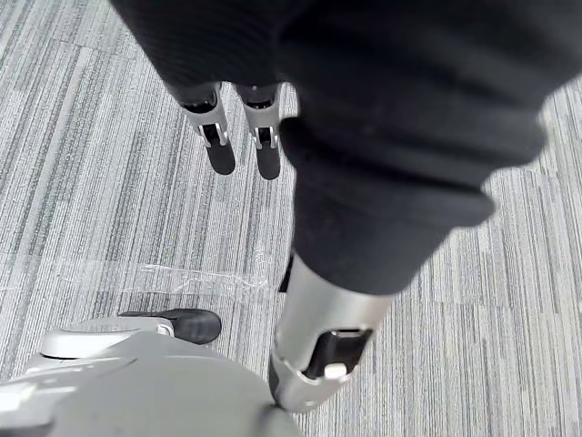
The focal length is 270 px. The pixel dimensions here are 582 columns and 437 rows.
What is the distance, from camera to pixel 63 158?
0.534m

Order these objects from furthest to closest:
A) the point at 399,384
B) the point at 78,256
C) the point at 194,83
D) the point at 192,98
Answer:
the point at 399,384, the point at 78,256, the point at 192,98, the point at 194,83

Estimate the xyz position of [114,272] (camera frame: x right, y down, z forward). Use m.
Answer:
(-0.349, 0.088, 0.520)

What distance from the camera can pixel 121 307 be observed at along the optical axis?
1.682 ft

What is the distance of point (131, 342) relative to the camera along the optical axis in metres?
0.194

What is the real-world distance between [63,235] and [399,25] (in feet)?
2.144

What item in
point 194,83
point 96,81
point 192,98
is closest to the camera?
point 194,83

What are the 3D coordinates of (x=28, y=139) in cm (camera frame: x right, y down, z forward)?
(-51.6, -16.4, 52.3)

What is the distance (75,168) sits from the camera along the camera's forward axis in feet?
1.761

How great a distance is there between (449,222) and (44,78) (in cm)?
79.5

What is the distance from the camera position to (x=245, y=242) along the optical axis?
0.602m

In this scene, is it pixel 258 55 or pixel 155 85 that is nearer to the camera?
pixel 258 55

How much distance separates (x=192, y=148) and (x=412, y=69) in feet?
2.106

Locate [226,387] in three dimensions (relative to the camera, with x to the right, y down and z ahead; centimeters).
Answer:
(-3.9, 8.7, 15.0)

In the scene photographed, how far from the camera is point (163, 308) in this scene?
53.2 cm

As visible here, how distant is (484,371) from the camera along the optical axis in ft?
2.410

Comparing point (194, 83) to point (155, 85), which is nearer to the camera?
point (194, 83)

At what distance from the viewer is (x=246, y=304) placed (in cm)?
57.7

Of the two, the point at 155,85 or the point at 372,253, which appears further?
the point at 155,85

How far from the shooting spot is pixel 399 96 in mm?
37

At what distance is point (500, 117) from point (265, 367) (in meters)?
0.617

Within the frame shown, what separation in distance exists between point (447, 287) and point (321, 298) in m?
0.796

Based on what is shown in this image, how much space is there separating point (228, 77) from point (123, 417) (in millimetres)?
129
